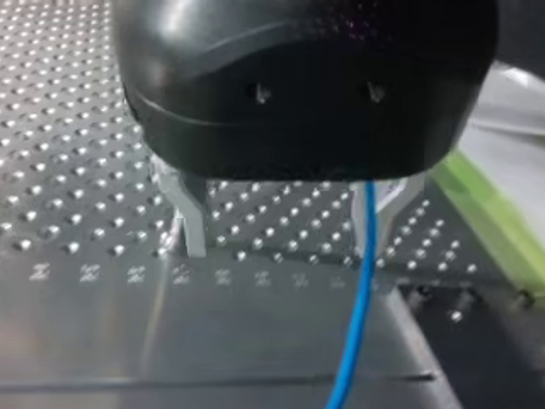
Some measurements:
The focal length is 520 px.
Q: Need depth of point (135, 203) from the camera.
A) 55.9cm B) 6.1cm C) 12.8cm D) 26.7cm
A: D
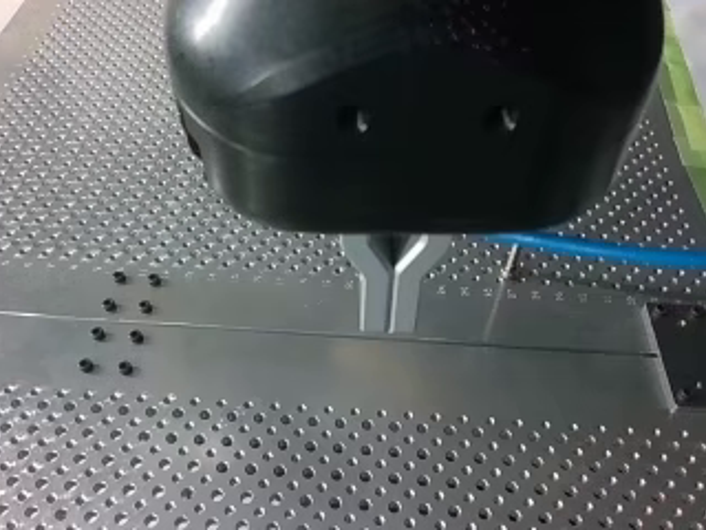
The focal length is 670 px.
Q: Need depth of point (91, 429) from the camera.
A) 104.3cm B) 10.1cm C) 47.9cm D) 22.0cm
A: C
